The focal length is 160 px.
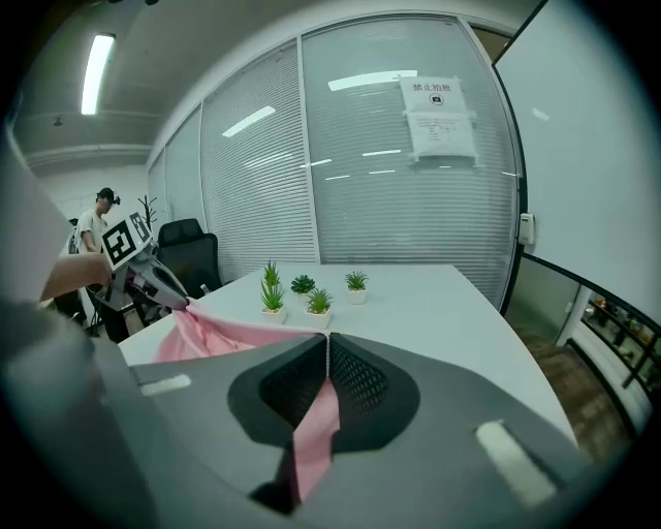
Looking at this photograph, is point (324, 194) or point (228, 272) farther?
point (228, 272)

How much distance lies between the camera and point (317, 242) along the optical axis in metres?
0.87

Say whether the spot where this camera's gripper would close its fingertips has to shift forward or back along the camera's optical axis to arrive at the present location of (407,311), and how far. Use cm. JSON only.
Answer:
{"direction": "forward", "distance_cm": 25.9}

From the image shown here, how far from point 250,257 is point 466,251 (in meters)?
1.36

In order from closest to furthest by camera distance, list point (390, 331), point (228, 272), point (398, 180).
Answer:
point (390, 331) < point (398, 180) < point (228, 272)

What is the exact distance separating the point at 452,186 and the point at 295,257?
3.072 feet

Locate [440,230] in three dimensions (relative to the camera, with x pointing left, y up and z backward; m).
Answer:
(-0.532, 0.137, -0.662)

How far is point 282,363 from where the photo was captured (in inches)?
2.68

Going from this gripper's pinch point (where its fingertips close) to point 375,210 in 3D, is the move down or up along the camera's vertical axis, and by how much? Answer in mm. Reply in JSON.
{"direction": "up", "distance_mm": 296}

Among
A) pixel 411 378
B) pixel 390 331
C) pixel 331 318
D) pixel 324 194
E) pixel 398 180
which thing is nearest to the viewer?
pixel 411 378

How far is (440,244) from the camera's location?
67.8cm

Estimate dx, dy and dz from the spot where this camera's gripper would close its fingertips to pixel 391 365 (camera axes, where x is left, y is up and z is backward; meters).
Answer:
(-0.037, 0.001, 0.042)

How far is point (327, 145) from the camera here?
71.2cm

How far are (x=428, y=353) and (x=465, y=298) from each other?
10.18 inches

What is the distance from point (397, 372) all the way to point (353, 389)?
34 millimetres

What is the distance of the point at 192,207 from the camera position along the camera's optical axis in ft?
4.08

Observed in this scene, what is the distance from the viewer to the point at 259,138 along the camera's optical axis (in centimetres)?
80.9

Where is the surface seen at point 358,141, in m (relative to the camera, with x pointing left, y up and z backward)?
(-0.139, 0.587, -0.661)

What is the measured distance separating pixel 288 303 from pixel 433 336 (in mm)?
404

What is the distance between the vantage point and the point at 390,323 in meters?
0.33

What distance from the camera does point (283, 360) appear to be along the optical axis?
0.07 metres

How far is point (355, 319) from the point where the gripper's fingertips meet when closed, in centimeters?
28.6

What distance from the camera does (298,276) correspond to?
69.9cm

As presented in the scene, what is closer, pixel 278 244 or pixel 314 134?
pixel 314 134

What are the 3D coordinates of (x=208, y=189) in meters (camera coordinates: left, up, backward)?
(1.070, 0.608, -1.091)

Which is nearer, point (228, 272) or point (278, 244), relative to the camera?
point (278, 244)

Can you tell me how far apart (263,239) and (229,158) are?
68.9 centimetres
